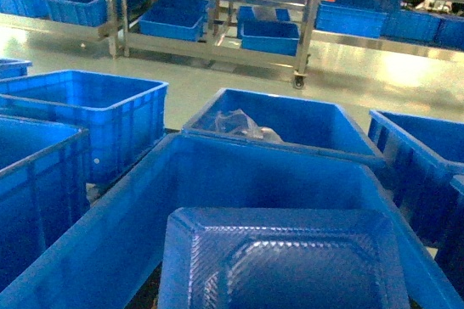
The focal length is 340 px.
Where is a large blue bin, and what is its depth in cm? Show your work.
Pixel: (351, 265)
Opposite edges: (159, 293), (406, 293)
Apparent size = 406 - 159 = 247 px
Actual size ~ 4.7 cm
Depth = focal length * actual size / apparent size = 340 * 4.7 / 247 = 6.5 cm
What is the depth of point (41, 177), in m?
0.435
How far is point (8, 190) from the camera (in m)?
0.379
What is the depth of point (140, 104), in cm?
81.5
